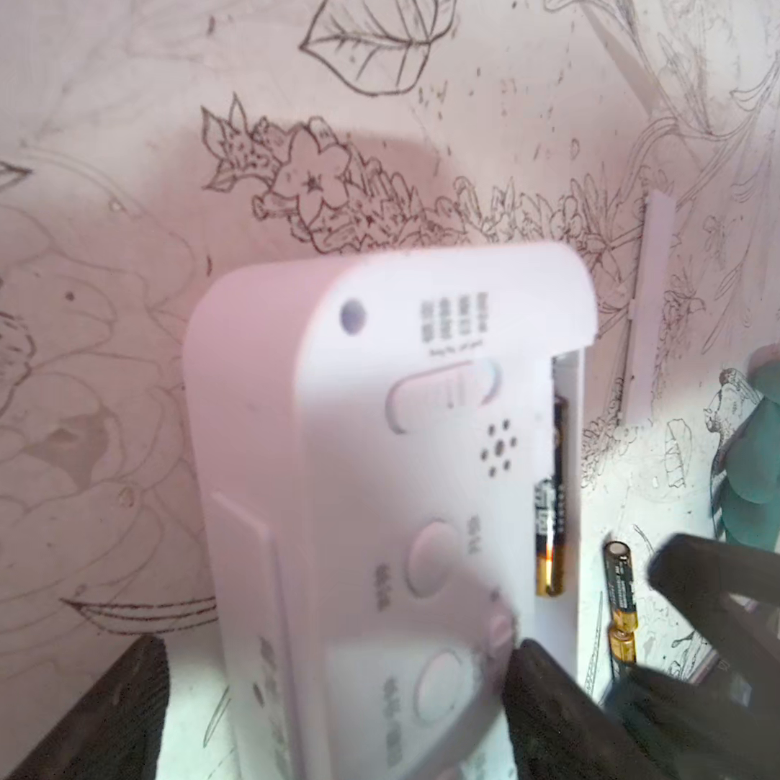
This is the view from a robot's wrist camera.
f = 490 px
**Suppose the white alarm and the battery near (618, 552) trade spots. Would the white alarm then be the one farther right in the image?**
yes

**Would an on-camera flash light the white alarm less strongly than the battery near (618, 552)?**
no

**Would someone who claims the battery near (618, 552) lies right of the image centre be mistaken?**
no

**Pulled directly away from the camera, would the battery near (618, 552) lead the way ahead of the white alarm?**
yes

